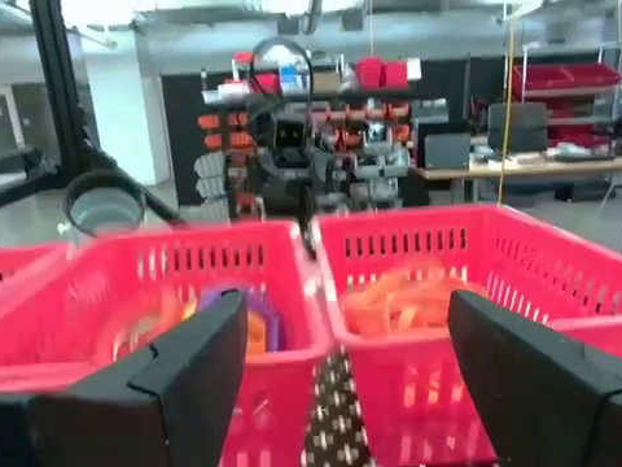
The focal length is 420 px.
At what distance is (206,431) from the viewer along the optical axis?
0.249 feet

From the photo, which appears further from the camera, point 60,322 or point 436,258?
point 436,258

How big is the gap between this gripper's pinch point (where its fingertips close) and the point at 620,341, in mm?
87

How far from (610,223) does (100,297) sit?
428.8 cm

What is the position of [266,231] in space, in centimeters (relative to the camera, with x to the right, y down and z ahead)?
(-2.6, -0.1, 24.2)

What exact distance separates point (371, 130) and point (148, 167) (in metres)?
3.698

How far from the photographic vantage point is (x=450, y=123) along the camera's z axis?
2.288 meters

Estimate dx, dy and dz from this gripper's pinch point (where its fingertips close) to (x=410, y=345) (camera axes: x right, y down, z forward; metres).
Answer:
(0.020, 0.014, 0.013)

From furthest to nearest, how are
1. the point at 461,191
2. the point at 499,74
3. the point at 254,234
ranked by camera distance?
the point at 499,74, the point at 461,191, the point at 254,234

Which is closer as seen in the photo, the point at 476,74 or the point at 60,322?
the point at 60,322

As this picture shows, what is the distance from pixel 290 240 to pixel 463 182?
2.591 meters

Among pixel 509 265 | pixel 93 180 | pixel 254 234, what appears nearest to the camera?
pixel 509 265

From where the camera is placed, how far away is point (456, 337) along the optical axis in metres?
0.101

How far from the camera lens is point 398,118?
7.781 feet

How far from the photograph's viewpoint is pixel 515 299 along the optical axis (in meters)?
0.214

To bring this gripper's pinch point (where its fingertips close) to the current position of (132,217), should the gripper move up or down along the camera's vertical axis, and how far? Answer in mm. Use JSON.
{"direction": "up", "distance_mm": 45}

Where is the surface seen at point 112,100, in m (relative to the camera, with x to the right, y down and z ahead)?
(-2.402, -1.602, 4.990)

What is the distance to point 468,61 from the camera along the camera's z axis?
4707 mm

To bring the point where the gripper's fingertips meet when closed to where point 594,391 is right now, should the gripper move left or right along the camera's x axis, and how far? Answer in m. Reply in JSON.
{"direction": "right", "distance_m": 0.031}

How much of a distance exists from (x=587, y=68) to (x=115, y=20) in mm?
5270

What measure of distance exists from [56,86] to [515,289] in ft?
2.381

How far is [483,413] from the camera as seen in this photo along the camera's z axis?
89 millimetres

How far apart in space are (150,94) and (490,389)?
5473 millimetres

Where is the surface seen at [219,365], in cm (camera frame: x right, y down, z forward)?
(-1.8, 2.6, 8.2)

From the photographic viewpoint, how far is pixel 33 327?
15.8 cm

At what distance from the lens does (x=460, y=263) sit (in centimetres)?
25.2

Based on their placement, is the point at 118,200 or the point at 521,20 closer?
the point at 118,200
